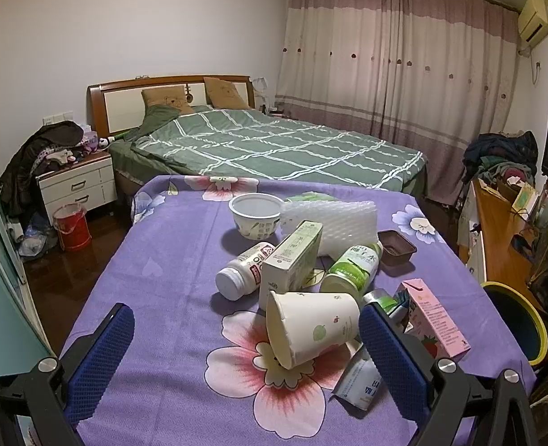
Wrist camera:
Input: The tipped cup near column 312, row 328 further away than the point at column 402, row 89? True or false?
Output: False
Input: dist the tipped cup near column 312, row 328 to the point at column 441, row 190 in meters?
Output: approx 3.04 metres
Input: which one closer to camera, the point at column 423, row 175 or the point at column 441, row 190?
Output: the point at column 423, row 175
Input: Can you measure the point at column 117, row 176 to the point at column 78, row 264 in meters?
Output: Approximately 0.72 metres.
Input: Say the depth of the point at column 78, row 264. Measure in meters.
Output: The camera is 1.36 metres from the point at column 78, row 264.
